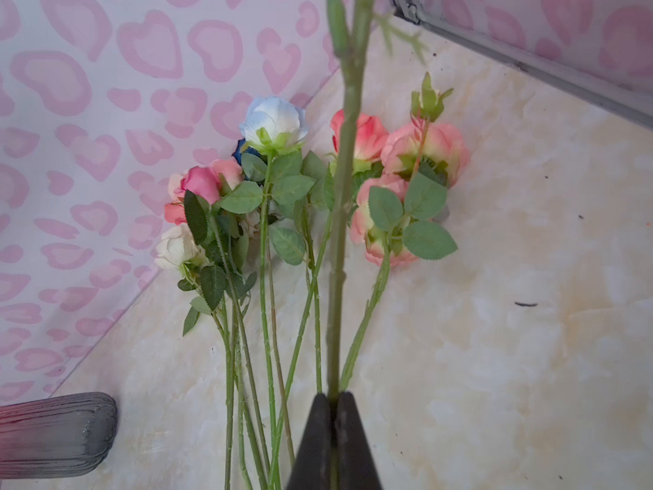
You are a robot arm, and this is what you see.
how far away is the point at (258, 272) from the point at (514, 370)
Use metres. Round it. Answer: 0.29
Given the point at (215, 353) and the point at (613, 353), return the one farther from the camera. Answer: point at (215, 353)
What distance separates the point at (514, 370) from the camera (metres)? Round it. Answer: 0.22
